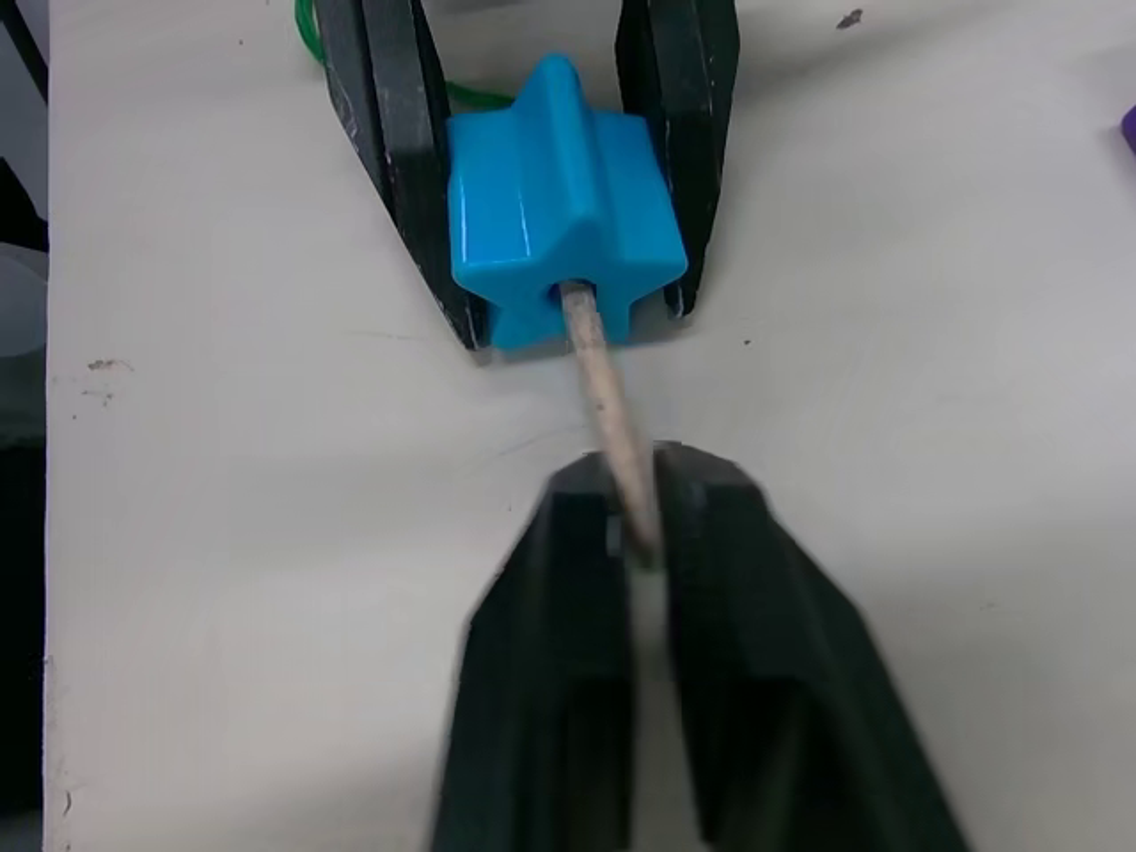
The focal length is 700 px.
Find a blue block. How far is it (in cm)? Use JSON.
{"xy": [558, 187], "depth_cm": 9.1}
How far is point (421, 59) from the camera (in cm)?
9.7
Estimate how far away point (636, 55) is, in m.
0.107
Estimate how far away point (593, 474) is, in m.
0.085
